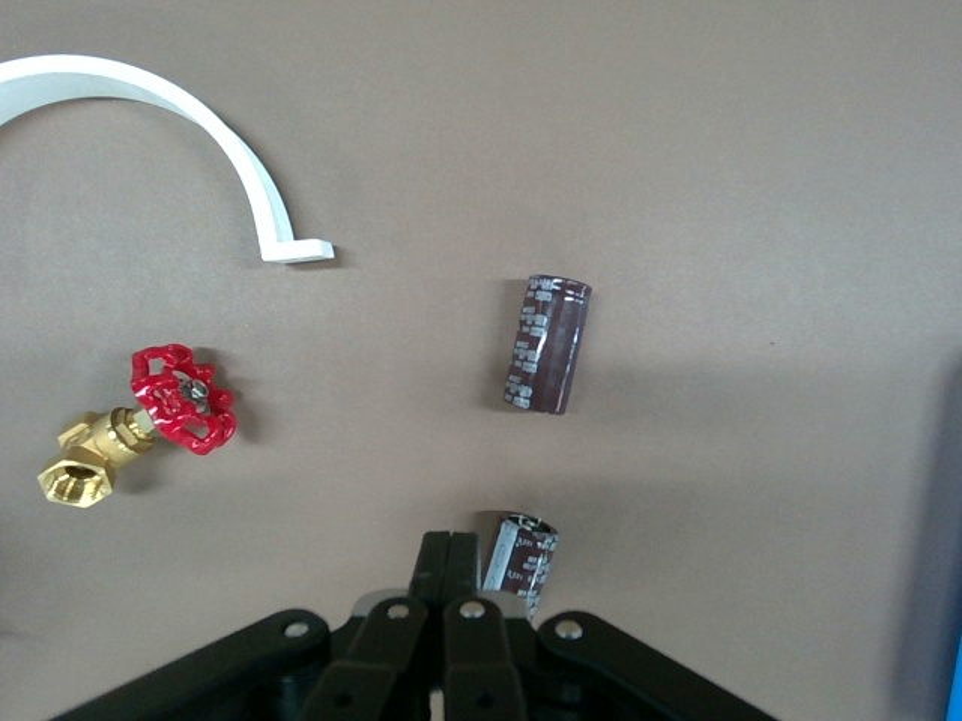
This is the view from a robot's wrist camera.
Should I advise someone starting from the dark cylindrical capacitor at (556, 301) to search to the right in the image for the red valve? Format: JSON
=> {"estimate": "no"}
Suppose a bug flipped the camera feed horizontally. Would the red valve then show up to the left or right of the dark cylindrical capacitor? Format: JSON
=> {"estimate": "right"}
